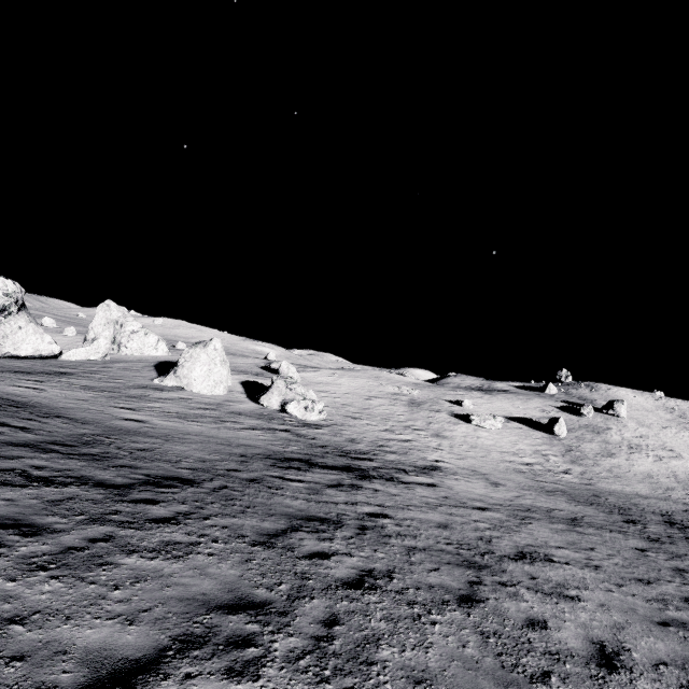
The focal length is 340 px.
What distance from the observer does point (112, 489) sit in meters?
8.12

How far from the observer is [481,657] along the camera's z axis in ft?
16.4

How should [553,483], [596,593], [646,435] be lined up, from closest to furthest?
[596,593] → [553,483] → [646,435]

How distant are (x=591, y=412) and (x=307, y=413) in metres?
41.8

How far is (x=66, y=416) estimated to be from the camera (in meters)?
14.3

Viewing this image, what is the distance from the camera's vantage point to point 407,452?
77.3ft

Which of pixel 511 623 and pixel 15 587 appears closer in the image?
pixel 15 587

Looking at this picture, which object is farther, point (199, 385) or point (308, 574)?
point (199, 385)

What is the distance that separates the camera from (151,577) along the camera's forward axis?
516 cm

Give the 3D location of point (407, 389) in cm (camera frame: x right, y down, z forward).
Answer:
(891, 632, 4875)

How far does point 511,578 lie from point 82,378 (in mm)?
28828

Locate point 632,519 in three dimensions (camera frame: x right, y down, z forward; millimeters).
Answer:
(14629, 8887, 17500)

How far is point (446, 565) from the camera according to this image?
7.88 m

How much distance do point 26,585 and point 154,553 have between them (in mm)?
1696

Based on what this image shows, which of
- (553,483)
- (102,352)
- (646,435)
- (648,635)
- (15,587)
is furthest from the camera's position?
(646,435)

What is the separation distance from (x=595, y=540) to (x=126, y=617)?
1475 centimetres

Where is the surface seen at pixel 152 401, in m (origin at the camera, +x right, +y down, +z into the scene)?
(-12.18, 3.58, 21.83)

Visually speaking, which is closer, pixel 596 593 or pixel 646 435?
pixel 596 593

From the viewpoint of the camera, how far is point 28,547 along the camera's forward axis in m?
5.23

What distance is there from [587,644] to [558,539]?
262 inches

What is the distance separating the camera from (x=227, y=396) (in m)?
28.5

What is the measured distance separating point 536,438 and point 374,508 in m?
32.8

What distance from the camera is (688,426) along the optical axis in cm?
5125
